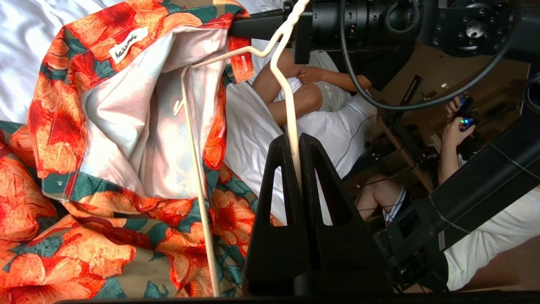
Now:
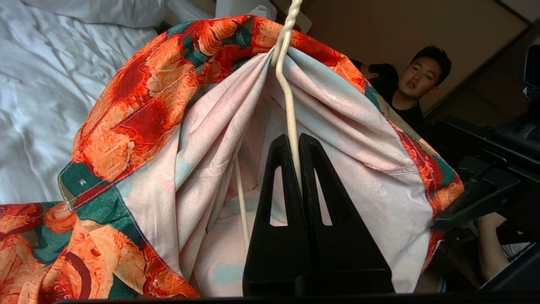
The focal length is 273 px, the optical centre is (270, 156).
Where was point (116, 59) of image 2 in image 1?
out of view
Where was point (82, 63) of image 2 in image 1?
out of view
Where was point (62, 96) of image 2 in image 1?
out of view
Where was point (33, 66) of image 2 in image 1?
out of view
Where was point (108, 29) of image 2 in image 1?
out of view
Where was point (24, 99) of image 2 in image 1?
out of view
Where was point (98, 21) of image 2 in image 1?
out of view
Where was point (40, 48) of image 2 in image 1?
out of view
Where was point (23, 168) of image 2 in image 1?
out of view
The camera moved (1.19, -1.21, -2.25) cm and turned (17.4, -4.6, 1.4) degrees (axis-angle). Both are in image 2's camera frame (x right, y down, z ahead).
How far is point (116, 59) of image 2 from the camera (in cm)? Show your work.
Match in image 1: out of view, so can't triangulate
Estimated depth ≈ 71.0 cm
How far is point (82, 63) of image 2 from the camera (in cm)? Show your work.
Match in image 1: out of view, so can't triangulate
Estimated depth ≈ 60.7 cm
